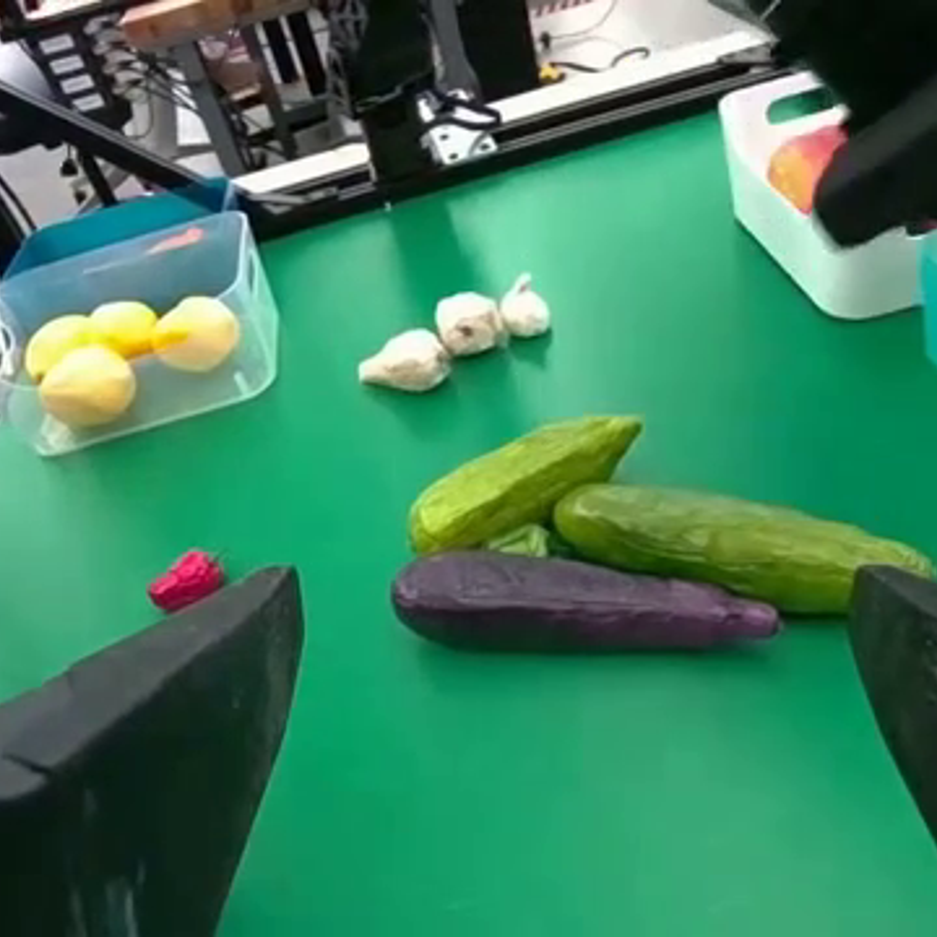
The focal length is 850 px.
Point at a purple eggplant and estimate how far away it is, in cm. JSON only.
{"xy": [480, 599], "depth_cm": 37.4}
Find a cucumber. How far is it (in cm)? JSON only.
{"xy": [787, 558], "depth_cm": 36.7}
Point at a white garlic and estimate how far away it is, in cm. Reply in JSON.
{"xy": [409, 365], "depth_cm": 56.4}
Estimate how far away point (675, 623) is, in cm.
36.3
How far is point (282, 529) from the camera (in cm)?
50.0
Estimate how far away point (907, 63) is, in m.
0.321
